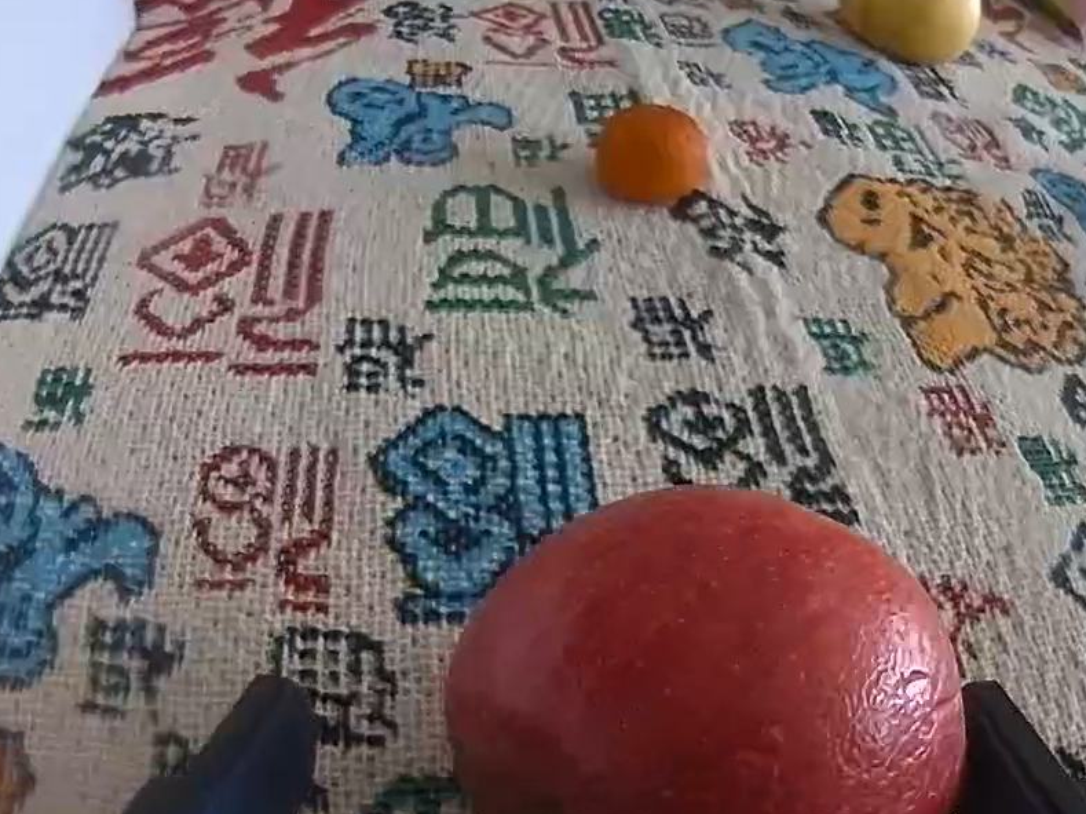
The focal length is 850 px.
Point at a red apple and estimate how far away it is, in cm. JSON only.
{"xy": [701, 708], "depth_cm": 8.3}
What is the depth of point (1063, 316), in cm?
23.2
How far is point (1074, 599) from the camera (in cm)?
16.6
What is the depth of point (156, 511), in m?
0.15
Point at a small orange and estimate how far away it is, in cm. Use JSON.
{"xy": [655, 154], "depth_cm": 21.8}
